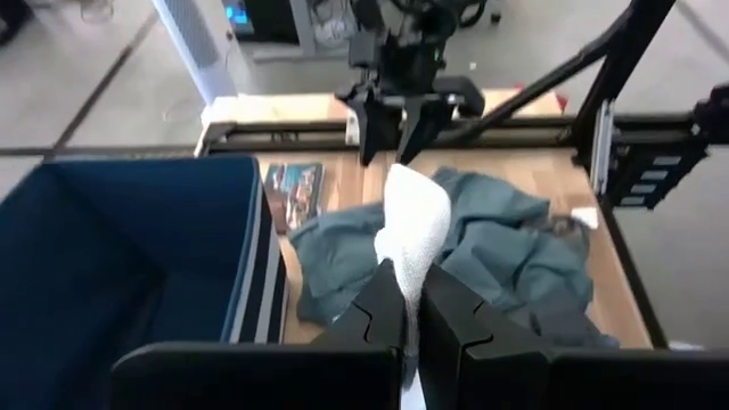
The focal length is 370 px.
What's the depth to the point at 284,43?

Its depth is about 233.7 centimetres.

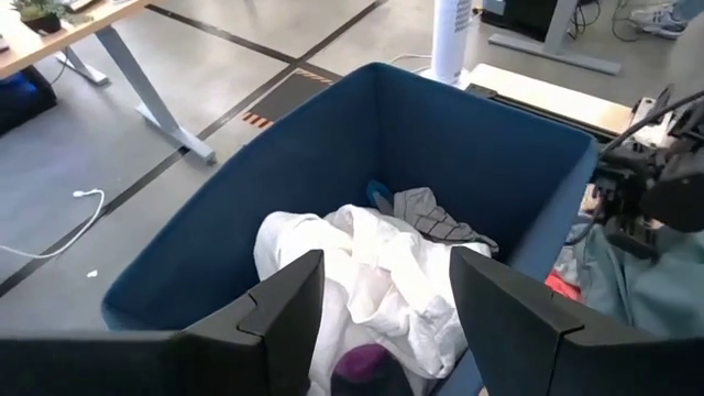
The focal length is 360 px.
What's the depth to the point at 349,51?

Its depth is about 233.5 centimetres.

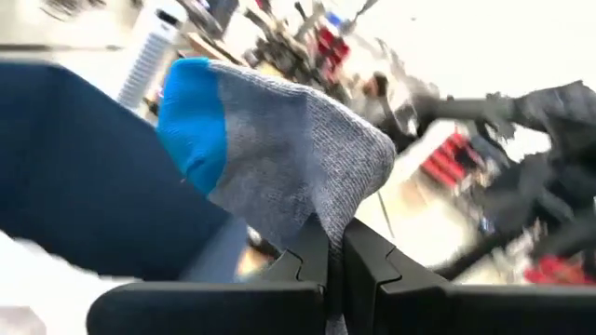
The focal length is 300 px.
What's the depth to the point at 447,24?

Its depth is about 328.1 centimetres.

